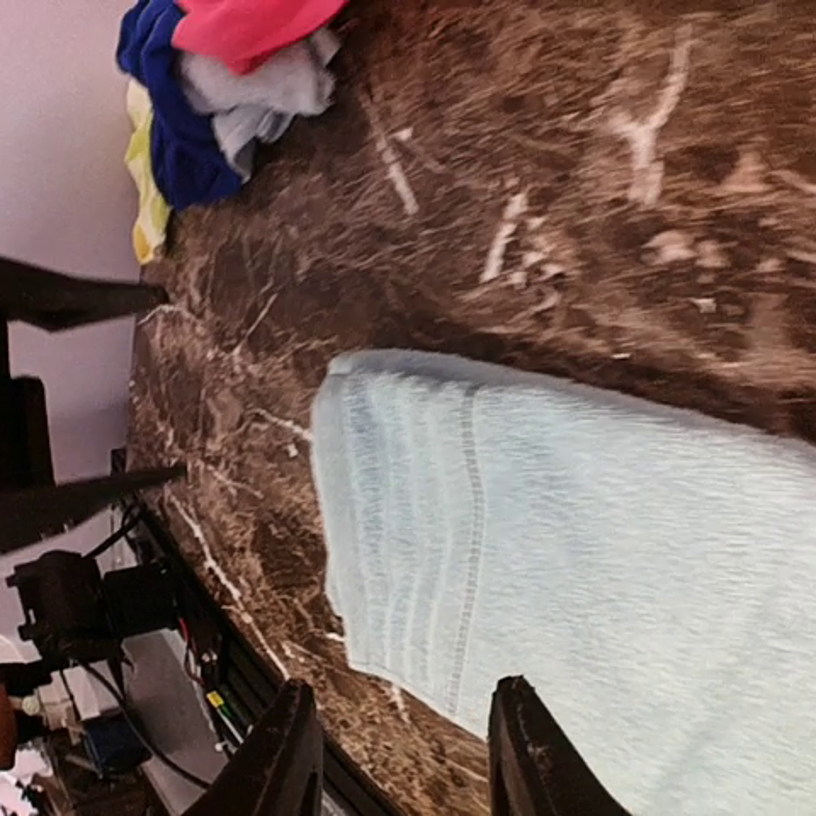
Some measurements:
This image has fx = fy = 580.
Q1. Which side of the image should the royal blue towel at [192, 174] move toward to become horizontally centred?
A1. right

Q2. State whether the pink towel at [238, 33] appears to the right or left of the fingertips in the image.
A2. left

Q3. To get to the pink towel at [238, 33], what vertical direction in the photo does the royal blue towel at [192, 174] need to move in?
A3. up

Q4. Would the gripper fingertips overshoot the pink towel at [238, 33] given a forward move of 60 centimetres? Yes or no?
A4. Yes

